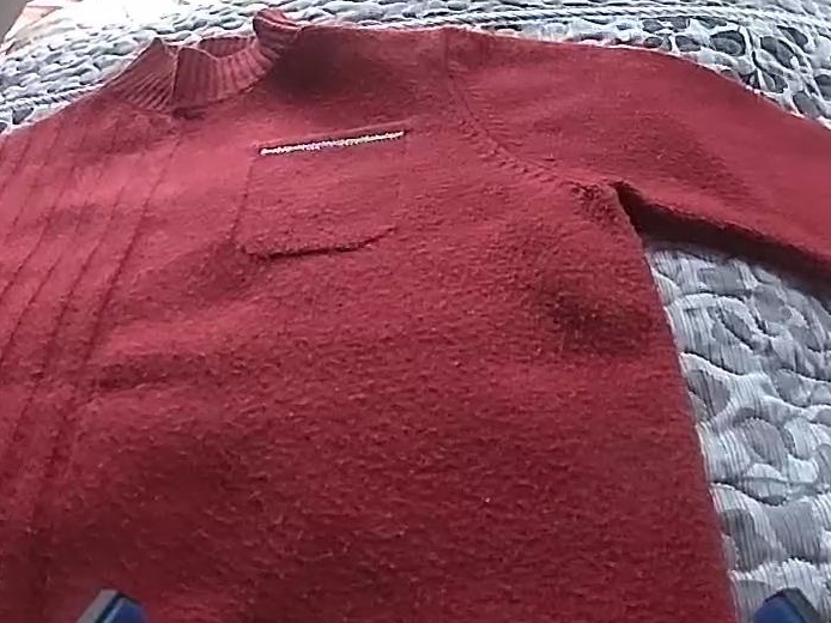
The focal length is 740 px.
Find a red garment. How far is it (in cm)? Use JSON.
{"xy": [291, 343], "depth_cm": 30.6}
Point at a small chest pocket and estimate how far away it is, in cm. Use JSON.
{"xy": [311, 197], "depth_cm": 37.2}
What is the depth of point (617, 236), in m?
0.322
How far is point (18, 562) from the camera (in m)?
0.241
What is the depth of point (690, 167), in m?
0.361
